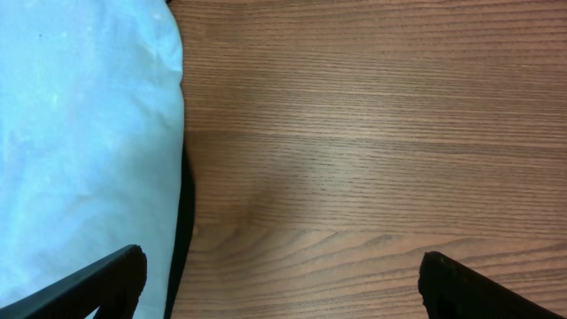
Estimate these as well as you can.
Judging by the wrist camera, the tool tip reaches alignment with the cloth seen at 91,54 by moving up.
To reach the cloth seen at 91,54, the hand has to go left.
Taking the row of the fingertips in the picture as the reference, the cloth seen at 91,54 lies above it.
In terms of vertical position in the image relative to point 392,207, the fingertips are further down.
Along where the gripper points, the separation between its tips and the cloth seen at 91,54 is 6.9 in.
